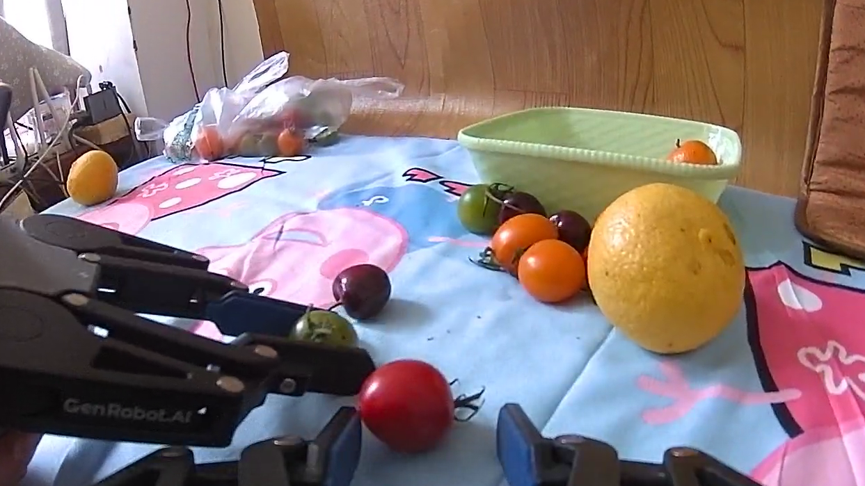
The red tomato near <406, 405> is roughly 28 mm across.
